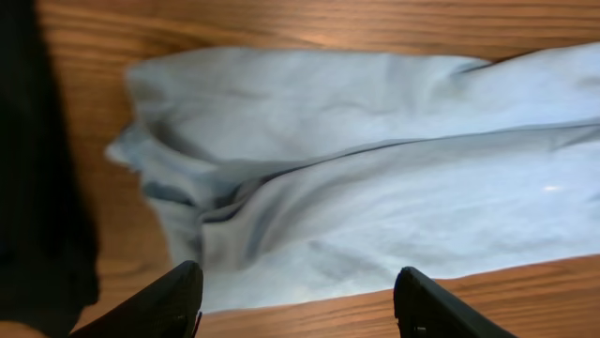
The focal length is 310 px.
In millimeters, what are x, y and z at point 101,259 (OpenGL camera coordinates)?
(-141, -63, -213)

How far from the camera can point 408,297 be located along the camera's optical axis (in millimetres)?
86

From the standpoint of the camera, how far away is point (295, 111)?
19.8cm

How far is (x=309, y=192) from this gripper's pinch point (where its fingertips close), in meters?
0.112

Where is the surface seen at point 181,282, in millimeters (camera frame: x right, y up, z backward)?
(-31, -29, -80)

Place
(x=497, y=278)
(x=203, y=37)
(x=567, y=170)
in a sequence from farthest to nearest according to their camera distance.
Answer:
(x=497, y=278)
(x=567, y=170)
(x=203, y=37)

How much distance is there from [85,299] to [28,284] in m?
0.040

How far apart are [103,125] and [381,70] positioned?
0.582 ft

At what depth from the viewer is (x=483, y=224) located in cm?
24.5

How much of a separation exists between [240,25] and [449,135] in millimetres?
159

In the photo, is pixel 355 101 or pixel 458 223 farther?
pixel 458 223

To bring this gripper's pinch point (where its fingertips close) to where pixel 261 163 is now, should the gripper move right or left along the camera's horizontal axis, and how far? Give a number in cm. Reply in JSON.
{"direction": "left", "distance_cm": 2.5}

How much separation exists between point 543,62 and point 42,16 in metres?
0.310

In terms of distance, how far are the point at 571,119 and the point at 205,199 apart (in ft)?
0.886

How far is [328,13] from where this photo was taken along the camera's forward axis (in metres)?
0.183

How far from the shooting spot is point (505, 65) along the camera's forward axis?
20.5cm

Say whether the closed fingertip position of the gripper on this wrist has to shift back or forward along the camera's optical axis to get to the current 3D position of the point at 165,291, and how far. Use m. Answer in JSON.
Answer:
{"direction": "back", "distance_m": 0.024}

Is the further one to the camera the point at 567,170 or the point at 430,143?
the point at 567,170

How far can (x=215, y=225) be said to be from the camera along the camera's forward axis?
200 millimetres

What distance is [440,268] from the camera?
0.254 meters

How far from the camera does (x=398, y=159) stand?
0.211 meters

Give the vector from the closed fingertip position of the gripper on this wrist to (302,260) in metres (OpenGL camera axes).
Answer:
(0.002, -0.034, -0.131)

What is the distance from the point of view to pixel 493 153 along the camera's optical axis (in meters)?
0.226

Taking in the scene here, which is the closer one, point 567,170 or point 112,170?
point 112,170

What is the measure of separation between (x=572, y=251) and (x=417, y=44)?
23.5 cm

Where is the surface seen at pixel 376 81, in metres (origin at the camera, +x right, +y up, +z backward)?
(0.049, 0.058, -0.199)

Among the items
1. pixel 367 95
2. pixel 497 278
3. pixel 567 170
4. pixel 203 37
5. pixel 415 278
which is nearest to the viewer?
pixel 415 278
